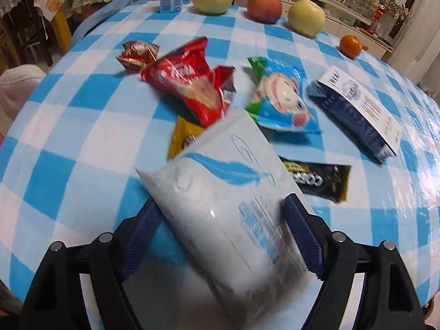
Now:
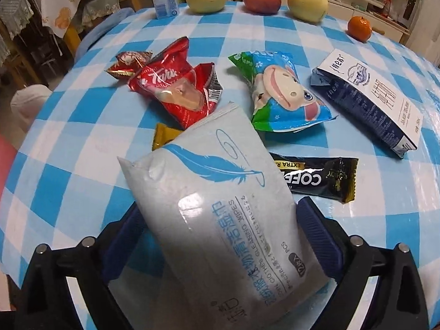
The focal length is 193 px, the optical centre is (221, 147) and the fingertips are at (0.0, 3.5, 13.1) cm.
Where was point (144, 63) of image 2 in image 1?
[157, 55]
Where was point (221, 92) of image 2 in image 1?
[235, 94]
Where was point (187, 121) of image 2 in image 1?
[205, 119]
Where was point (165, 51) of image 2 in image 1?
[185, 47]
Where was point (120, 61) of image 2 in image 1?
[133, 49]
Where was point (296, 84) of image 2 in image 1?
[294, 93]
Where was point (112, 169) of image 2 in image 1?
[125, 157]
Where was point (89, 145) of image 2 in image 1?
[96, 132]
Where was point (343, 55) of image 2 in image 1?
[339, 71]
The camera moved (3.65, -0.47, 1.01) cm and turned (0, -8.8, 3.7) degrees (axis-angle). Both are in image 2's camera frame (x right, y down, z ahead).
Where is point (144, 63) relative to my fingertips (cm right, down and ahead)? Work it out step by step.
Same point in image 1: (157, 55)
Lens distortion: noticeable, but triangulation still works here
With the camera's turn undone = (157, 55) rotated by (0, 8.8, -3.7) degrees = (183, 62)
Parallax in x = 183 − 144 = 39 px
Pixels from centre = 183 − 221 = -38 px
Depth = (focal length × move right − pixels from centre × move ahead) ÷ parallax = (193 × 3.65 − (-38) × 1.01) ÷ 39 = (704.45 − (-38.38)) ÷ 39 = 742.83 ÷ 39 = 19.0 cm
Right of the camera ≈ -8.7 cm
Down from the camera ≈ -9.5 cm
Offset = (right, down, depth) − fingertips = (-8.7, -9.5, 19.0) − (0.0, 3.5, 13.1) = (-8.7, -13.0, 5.9) cm
Between the fingers? no
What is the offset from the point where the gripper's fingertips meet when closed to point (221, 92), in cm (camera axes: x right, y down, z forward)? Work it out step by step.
Same point in image 1: (235, 94)
Lens distortion: small
With the camera's turn undone = (235, 94) rotated by (0, 8.8, -3.7) degrees = (262, 91)
Parallax in x = 262 − 221 = 41 px
Pixels from centre = 262 − 221 = 41 px
Depth = (focal length × move right − pixels from centre × move ahead) ÷ parallax = (193 × 3.65 − 41 × 1.01) ÷ 41 = (704.45 − 41.41) ÷ 41 = 663.04 ÷ 41 = 16.2 cm
Right of the camera ≈ 0.0 cm
Down from the camera ≈ -4.8 cm
Offset = (right, down, depth) − fingertips = (0.0, -4.8, 16.2) − (0.0, 3.5, 13.1) = (0.0, -8.3, 3.1) cm
Between the fingers? no
